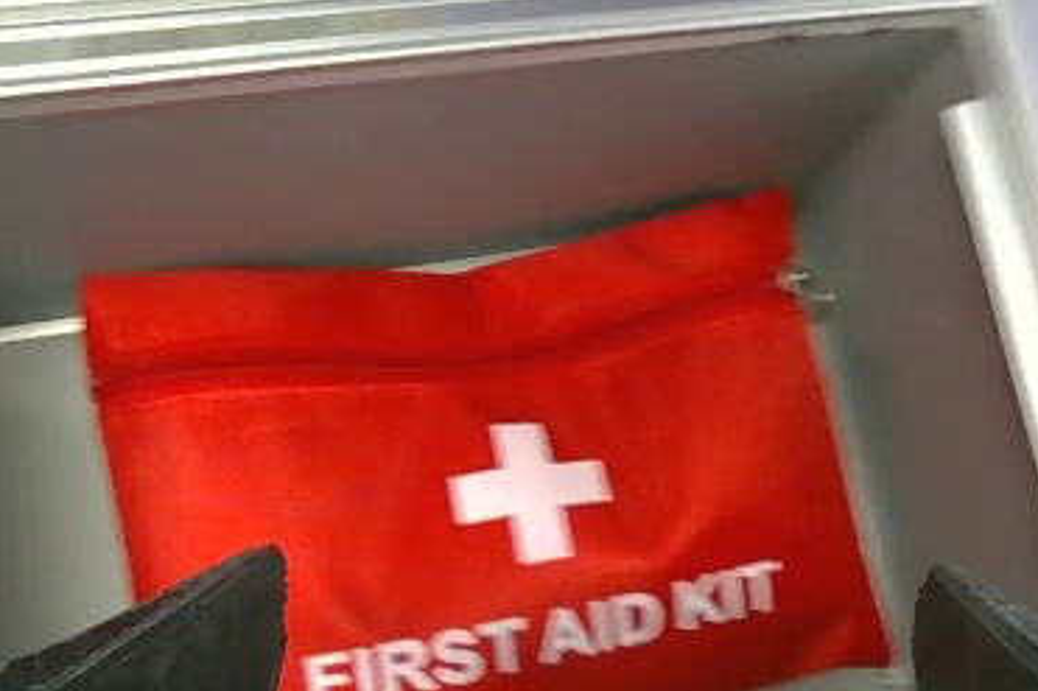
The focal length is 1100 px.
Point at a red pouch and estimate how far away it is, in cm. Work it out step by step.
Location: (544, 479)
Edges: (129, 564), (825, 407)
Size in pixels = √((825 − 129)² + (564 − 407)²) = 713 px
Actual size ≈ 17.3 cm
Distance from the camera = focal length × actual size ÷ size in pixels = 1100 × 17.3 ÷ 713 = 26.7 cm
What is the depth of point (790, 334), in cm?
29.0
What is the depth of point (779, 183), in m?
0.30
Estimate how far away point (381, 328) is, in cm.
27.2
